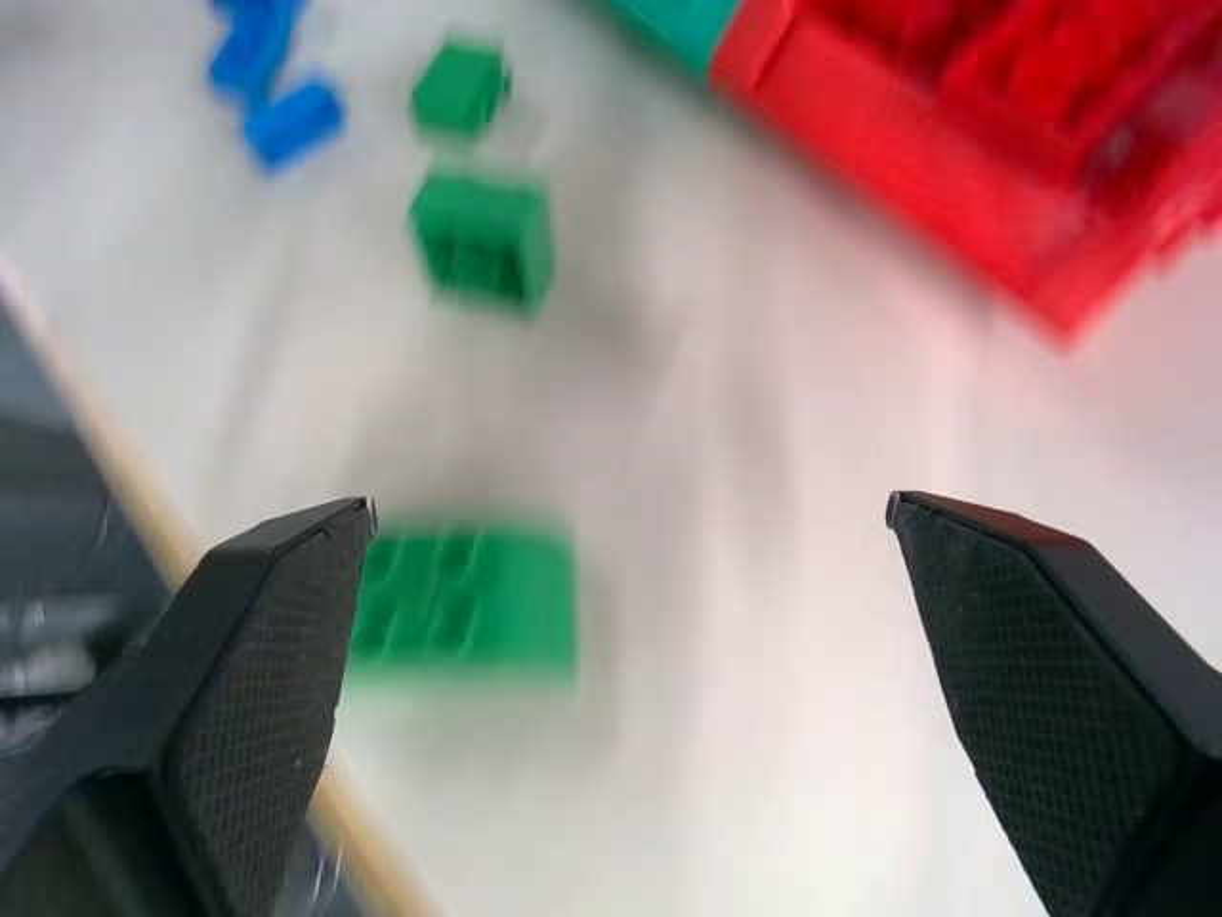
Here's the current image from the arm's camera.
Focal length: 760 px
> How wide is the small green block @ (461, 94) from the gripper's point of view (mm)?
Looks like 25 millimeters.
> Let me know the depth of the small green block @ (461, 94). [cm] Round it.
The camera is 24 centimeters from the small green block @ (461, 94).
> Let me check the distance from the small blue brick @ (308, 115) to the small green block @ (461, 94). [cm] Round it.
It comes to 5 centimeters.
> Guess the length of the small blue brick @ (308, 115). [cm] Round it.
Roughly 3 centimeters.
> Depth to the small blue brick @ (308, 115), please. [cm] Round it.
24 centimeters or so.
